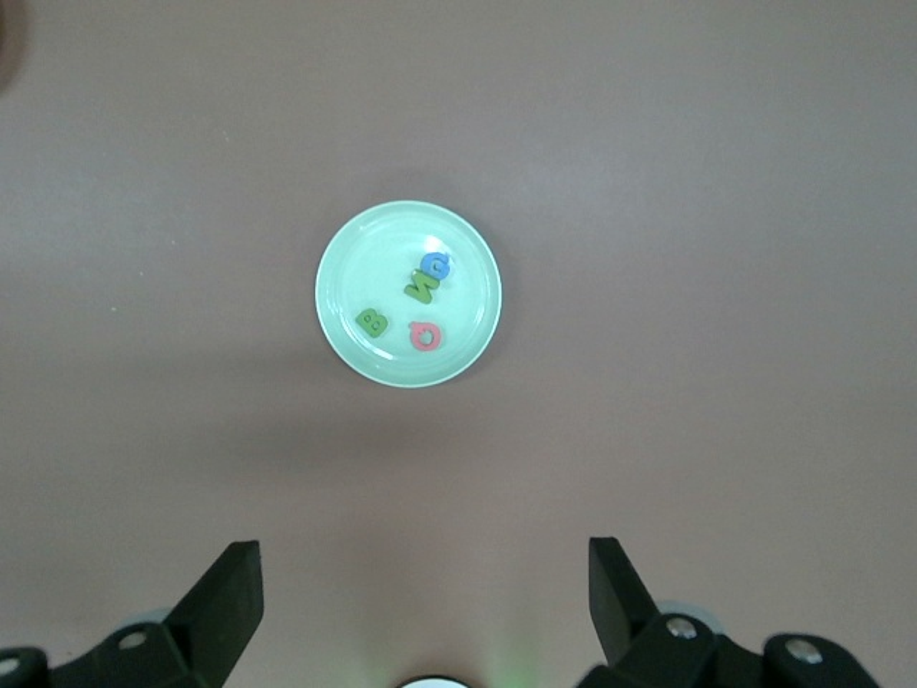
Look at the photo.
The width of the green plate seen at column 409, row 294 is 197 millimetres.
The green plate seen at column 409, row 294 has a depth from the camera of 612 millimetres.
